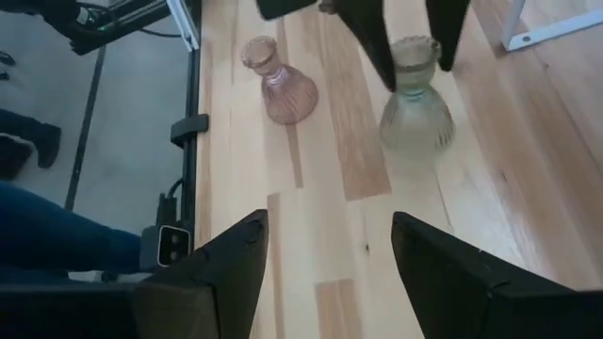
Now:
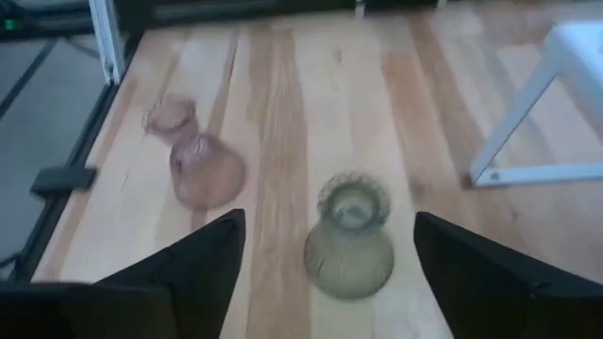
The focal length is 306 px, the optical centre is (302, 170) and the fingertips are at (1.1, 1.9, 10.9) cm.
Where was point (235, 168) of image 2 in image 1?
[309, 88]
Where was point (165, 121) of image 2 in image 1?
[256, 58]
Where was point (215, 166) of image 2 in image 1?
[294, 88]
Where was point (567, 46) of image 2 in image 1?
out of view
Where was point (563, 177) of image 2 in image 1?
[592, 23]
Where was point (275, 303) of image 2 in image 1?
[361, 171]
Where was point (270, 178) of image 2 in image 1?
[337, 90]
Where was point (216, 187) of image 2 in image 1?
[298, 106]
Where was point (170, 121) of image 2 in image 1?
[259, 58]
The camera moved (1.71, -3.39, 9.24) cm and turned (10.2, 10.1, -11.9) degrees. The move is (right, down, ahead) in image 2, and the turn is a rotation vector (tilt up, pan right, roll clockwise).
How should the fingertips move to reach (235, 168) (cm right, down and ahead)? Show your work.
In image 1: (309, 88)
Lens distortion: small
Corrected for the turn = (309, 88) rotated by (-10.2, -10.1, 11.9) degrees = (266, 141)
Parallax in x = 266 - 235 = 31 px
Pixels from centre = 266 - 302 = -36 px
Depth = (focal length · move right - pixels from centre · move ahead) / parallax = (306 · 1.71 - (-36) · 9.24) / 31 = (523.26 - (-332.64)) / 31 = 855.9 / 31 = 27.6 cm
Right of the camera = (x - centre x) · depth / focal length = (235 - 302) · 27.6 / 306 = -6.0 cm
Down from the camera = (y - centre y) · depth / focal length = (168 - 170) · 27.6 / 306 = -0.2 cm
From the fingertips = (right, down, depth) - fingertips = (-6.0, -0.2, 27.6) - (1.1, 1.9, 10.9) = (-7.1, -2.1, 16.7) cm
Between the fingers? no
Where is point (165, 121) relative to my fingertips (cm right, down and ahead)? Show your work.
In image 1: (256, 58)
Lens distortion: small
Corrected for the turn = (256, 58) rotated by (-10.2, -10.1, 11.9) degrees = (222, 101)
Parallax in x = 222 - 165 = 57 px
Pixels from centre = 222 - 302 = -80 px
Depth = (focal length · move right - pixels from centre · move ahead) / parallax = (306 · 1.71 - (-80) · 9.24) / 57 = (523.26 - (-739.2)) / 57 = 1262.46 / 57 = 22.1 cm
Right of the camera = (x - centre x) · depth / focal length = (165 - 302) · 22.1 / 306 = -9.9 cm
Down from the camera = (y - centre y) · depth / focal length = (121 - 170) · 22.1 / 306 = -3.5 cm
From the fingertips = (right, down, depth) - fingertips = (-9.9, -3.5, 22.1) - (1.1, 1.9, 10.9) = (-11.0, -5.4, 11.2) cm
Between the fingers? no
